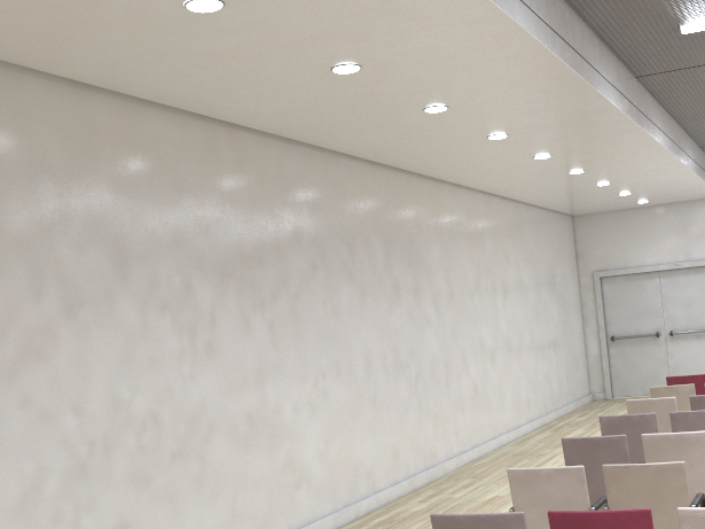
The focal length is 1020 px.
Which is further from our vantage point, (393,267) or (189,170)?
(393,267)

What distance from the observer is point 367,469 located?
989 centimetres

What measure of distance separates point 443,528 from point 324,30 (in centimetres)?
299

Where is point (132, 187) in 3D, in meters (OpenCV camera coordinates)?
(-1.50, -0.52, 7.12)

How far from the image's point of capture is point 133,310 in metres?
6.96

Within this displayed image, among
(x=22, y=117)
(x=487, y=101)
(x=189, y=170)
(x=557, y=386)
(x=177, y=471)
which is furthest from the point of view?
(x=557, y=386)

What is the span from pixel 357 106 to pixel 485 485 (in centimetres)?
451

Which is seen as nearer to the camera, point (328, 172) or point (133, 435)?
point (133, 435)

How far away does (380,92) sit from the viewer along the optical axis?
7653 millimetres

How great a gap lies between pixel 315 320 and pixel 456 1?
423 centimetres

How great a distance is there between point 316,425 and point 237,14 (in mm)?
4472

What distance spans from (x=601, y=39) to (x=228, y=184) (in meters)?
3.36

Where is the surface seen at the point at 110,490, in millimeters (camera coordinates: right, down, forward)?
(-1533, 1438, 6529)

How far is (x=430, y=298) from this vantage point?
39.2 feet

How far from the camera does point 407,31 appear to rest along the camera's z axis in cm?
615

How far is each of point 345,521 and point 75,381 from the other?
12.0ft

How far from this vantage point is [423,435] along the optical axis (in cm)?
1127

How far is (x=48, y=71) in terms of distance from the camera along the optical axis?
6.39m

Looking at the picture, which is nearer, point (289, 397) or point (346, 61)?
point (346, 61)

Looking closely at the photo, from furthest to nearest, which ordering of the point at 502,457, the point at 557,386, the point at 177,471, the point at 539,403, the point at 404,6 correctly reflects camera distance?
the point at 557,386 > the point at 539,403 > the point at 502,457 > the point at 177,471 > the point at 404,6

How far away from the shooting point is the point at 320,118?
840 centimetres

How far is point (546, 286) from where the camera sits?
16.8m

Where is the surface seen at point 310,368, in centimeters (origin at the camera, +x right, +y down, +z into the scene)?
(-38, 93, 909)
